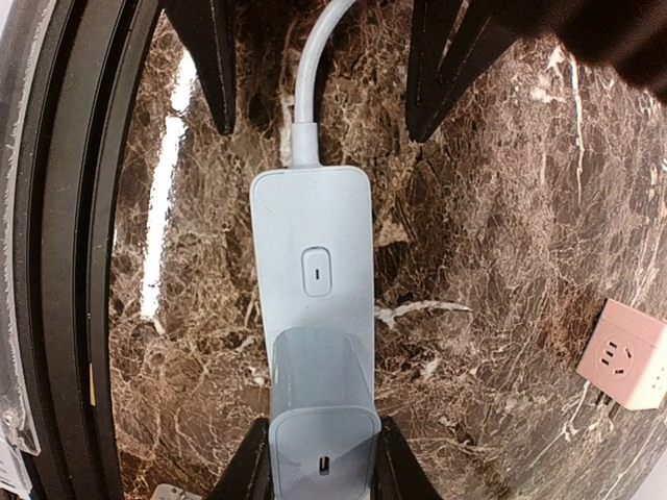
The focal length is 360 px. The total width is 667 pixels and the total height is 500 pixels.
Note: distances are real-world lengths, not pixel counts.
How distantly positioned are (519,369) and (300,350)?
0.552 feet

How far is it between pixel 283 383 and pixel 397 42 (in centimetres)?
14.7

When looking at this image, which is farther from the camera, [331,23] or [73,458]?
[73,458]

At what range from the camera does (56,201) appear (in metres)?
0.133

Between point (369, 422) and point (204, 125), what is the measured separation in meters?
0.127

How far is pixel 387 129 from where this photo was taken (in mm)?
151

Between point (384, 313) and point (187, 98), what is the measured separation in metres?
0.133

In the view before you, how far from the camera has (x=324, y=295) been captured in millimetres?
133

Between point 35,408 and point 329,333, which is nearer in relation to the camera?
point 329,333

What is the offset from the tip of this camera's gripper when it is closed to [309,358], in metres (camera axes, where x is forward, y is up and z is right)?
(0.004, 0.022, -0.004)

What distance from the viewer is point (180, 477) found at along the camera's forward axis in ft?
0.581

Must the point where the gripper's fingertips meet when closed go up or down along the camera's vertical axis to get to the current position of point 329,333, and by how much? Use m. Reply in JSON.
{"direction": "up", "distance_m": 0.026}

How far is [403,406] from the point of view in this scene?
186 mm

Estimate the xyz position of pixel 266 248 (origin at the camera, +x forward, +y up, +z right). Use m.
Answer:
(0.126, 0.001, -0.020)

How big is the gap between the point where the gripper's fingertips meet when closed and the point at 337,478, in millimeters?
31

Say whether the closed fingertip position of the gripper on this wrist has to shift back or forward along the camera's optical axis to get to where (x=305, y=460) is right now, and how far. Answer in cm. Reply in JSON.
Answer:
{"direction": "back", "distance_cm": 2.4}

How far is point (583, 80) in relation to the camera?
159mm

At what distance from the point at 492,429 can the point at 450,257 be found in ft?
0.444

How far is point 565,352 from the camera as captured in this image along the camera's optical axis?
0.661ft

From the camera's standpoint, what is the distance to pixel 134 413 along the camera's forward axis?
163 mm

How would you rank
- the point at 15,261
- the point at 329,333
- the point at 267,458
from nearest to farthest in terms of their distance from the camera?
the point at 267,458, the point at 329,333, the point at 15,261

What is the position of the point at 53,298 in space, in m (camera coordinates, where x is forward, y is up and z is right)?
(0.142, -0.024, -0.134)

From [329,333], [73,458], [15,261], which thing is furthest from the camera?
[73,458]

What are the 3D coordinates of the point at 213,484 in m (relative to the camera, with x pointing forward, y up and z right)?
(0.181, -0.145, -0.068)

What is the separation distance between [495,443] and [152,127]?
0.284 m

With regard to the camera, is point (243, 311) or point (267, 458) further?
point (243, 311)

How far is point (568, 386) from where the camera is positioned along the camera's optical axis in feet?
0.695
